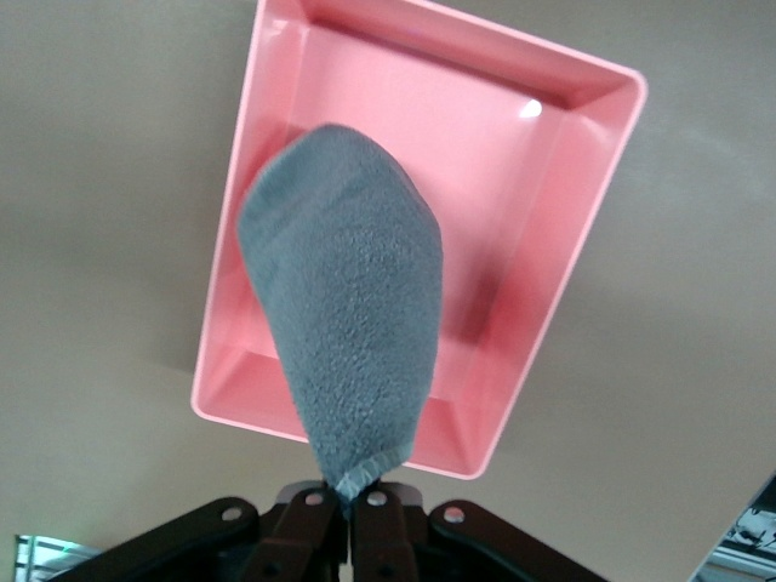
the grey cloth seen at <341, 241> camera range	0.173m
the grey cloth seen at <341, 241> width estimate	0.064m
